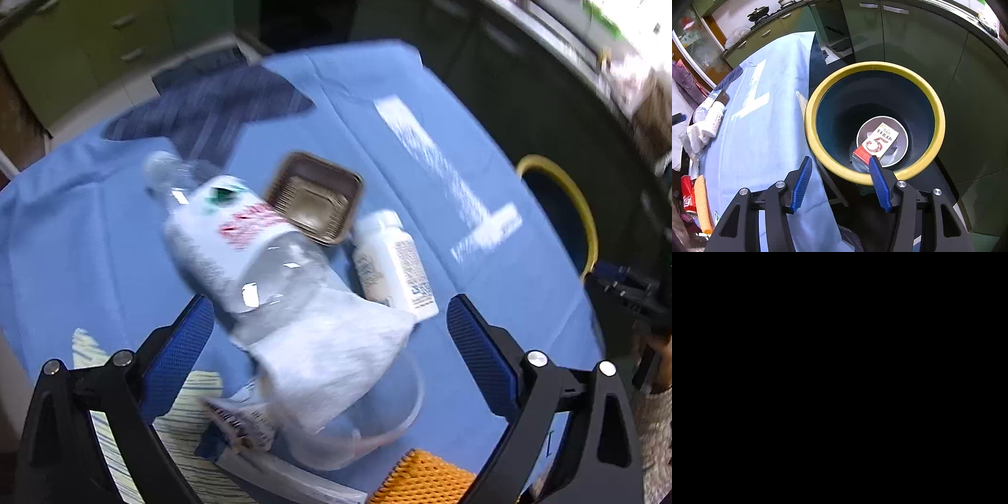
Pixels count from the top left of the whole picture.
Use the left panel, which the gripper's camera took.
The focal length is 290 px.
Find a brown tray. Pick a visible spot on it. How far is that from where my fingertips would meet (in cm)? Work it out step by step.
Where the fingertips would meet: pixel (328, 294), depth ≈ 13.1 cm
Brown tray: pixel (315, 197), depth ≈ 24.3 cm
Forward = object depth - fingertip depth = 24.3 - 13.1 = 11.2 cm
Right of the fingertips ≈ -1.1 cm
Down from the fingertips ≈ -5.2 cm
Distance = √(forward² + right² + down²) = √(11.2² + (-1.1)² + (-5.2)²) = 12.4 cm
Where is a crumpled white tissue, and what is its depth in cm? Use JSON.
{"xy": [332, 348], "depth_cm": 14.0}
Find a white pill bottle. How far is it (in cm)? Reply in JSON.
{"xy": [393, 268], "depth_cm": 19.4}
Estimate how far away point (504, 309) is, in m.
0.238
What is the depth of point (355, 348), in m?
0.141
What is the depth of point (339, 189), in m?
0.245
